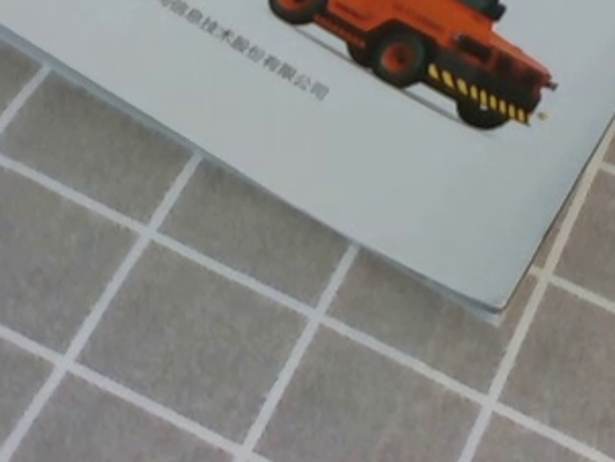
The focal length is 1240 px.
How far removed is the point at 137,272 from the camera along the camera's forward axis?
31.8cm

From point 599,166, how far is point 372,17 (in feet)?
0.255

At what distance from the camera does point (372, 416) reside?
0.308 metres

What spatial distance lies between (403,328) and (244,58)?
0.089 meters

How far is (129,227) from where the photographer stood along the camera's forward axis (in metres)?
0.323

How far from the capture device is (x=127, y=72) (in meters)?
0.339

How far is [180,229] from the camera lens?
32.4 centimetres

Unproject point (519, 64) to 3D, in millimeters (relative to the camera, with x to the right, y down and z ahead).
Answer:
(61, -48, 353)

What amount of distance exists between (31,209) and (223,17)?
0.077 m

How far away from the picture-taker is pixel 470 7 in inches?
14.22

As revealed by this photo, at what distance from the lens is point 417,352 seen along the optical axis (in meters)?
0.316

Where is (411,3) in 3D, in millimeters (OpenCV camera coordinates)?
(30, -67, 359)

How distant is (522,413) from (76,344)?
0.367 feet

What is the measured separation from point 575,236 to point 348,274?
6.4 centimetres

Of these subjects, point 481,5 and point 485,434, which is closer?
point 485,434

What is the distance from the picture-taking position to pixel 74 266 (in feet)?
1.040

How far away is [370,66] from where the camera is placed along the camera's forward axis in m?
0.348

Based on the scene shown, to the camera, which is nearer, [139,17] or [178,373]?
[178,373]

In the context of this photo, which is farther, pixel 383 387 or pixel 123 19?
pixel 123 19

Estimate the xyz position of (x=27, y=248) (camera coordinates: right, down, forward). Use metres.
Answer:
(-0.070, 0.004, 0.318)

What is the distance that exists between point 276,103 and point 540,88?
7.6 cm
